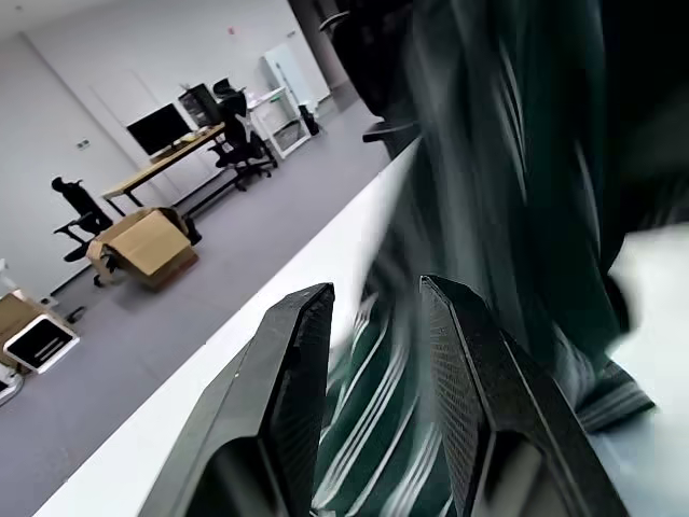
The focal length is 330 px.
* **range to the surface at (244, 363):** 6.4 cm.
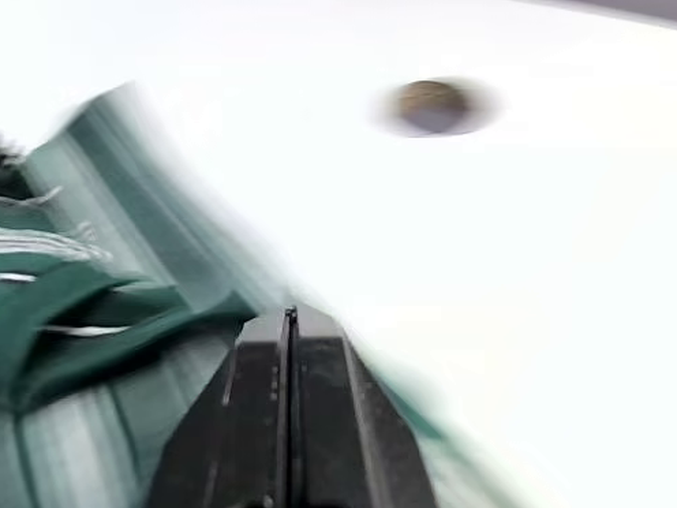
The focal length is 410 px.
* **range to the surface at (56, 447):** 11.4 cm.
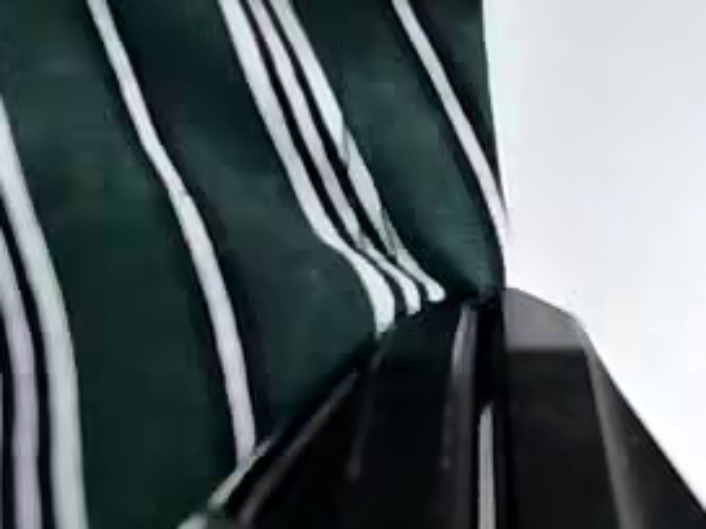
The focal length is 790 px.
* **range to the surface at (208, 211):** 10.9 cm.
